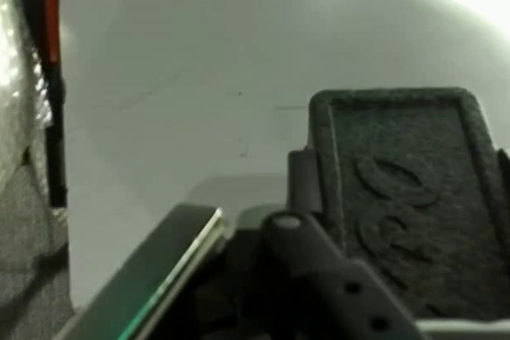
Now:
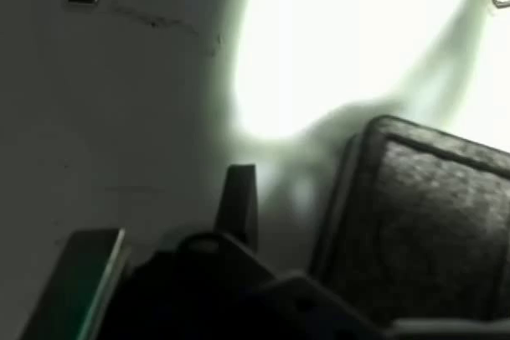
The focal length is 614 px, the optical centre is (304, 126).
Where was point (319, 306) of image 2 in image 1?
on the gripper
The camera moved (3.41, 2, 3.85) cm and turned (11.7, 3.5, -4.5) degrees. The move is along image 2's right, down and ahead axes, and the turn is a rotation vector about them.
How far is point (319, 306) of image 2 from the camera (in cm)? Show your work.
Same point in image 1: it moves with the camera, so can't triangulate
Estimated depth ~ 9.0 cm
